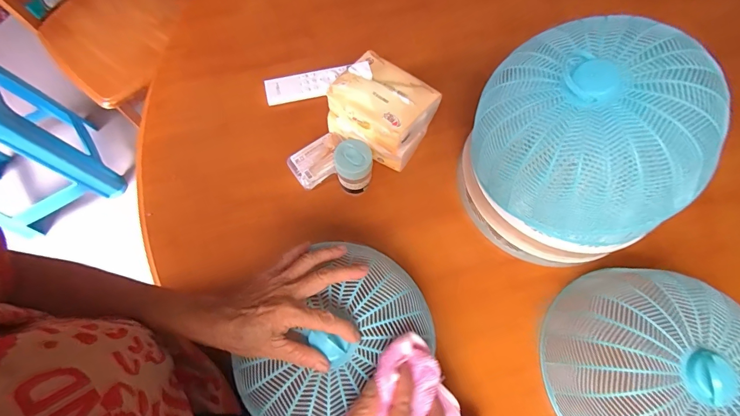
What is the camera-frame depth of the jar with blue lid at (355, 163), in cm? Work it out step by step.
Edges: (353, 139), (353, 194)
Physical size across the view ≈ 7.6 cm
Size in the image = 194 - 139 = 55 px
Focal length ≈ 370 px
Distance from the camera = focal length · physical size / size in the image = 370 · 7.6 / 55 = 51.1 cm
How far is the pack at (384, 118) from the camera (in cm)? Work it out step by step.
Edges: (333, 81), (423, 136)
Physical size across the view ≈ 15.0 cm
Size in the image = √((423 - 333)² + (136 - 81)²) = 105 px
Distance from the camera = focal length · physical size / size in the image = 370 · 15.0 / 105 = 52.9 cm
